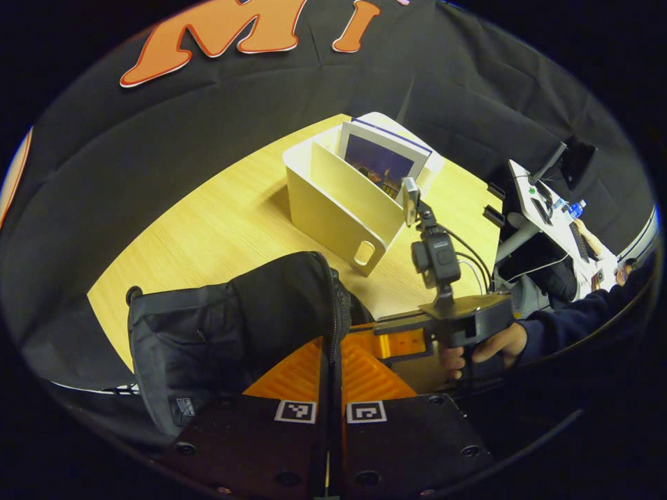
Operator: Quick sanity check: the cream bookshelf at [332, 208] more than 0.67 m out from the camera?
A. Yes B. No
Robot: B. No
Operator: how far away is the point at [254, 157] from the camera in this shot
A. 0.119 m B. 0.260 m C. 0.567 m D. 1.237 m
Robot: C. 0.567 m
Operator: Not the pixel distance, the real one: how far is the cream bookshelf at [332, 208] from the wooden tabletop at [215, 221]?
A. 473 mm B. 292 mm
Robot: B. 292 mm
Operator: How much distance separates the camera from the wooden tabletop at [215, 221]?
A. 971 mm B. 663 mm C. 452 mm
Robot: C. 452 mm
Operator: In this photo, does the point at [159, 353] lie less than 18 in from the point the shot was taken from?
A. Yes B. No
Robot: A. Yes
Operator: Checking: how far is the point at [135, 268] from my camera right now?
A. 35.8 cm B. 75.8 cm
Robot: A. 35.8 cm
